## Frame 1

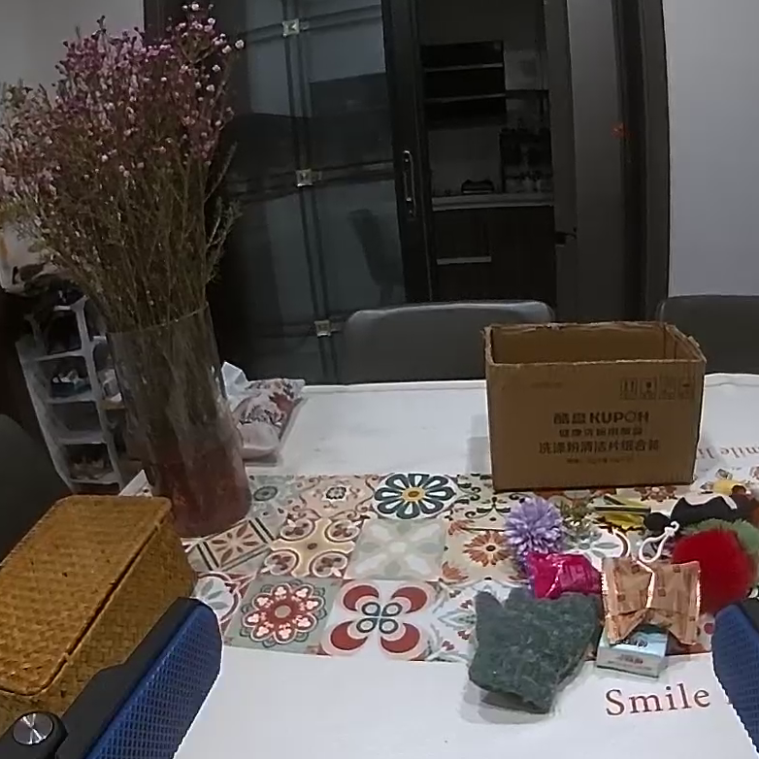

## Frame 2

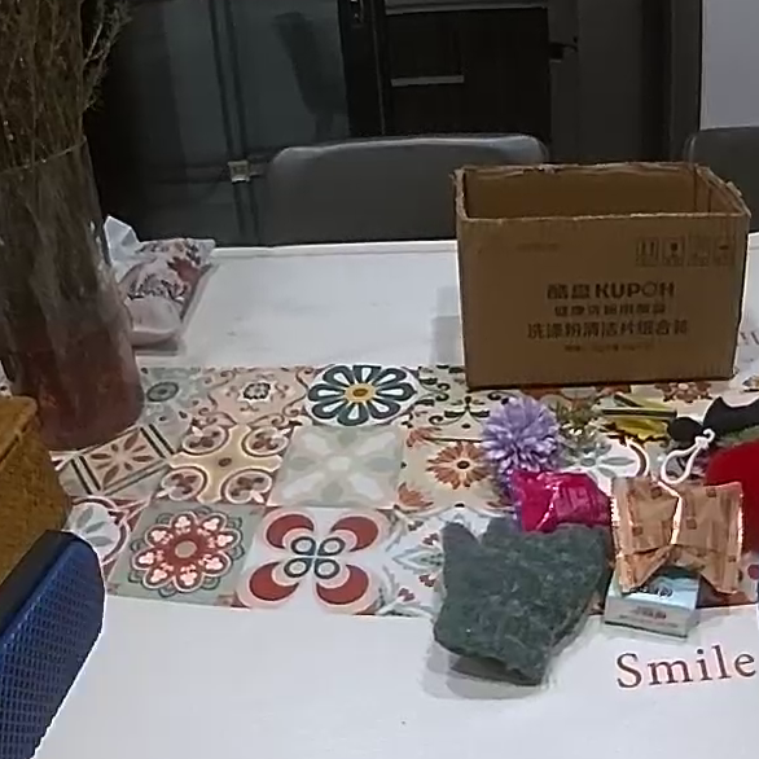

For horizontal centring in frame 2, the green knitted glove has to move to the left.
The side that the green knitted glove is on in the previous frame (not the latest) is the right.
